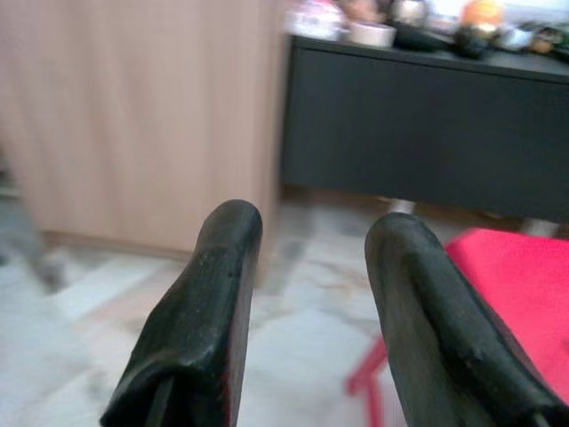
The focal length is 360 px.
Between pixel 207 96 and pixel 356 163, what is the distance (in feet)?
1.303

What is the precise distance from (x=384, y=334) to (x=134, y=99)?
2.278ft

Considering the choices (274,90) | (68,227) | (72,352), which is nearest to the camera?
(274,90)

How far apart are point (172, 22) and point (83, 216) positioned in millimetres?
502

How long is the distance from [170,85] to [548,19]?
1.062 m

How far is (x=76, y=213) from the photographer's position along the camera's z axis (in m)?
0.840

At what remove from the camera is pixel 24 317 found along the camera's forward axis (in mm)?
784

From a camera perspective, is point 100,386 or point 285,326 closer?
point 100,386

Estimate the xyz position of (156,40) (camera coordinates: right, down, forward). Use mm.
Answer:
(-222, -282, 607)

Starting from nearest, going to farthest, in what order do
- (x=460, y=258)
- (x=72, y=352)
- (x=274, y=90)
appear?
(x=460, y=258) < (x=274, y=90) < (x=72, y=352)

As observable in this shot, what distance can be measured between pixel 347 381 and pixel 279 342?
6.36 inches

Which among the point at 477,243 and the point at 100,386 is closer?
the point at 477,243

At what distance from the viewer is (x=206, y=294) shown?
6.2 centimetres

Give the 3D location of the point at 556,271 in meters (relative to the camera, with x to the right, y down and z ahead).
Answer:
(0.297, 0.070, 0.404)

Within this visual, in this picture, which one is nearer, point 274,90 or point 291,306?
point 274,90

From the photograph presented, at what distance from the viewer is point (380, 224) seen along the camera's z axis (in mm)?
101

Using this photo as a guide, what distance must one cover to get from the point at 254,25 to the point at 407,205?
25.85 inches

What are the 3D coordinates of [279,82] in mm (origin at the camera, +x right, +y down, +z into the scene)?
(-18, -246, 705)

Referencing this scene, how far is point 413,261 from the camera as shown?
0.074 m

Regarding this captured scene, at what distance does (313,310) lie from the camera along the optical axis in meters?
0.880

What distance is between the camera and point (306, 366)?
763 mm

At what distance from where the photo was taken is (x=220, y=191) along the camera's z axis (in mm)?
767

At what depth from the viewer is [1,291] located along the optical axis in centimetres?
82.6
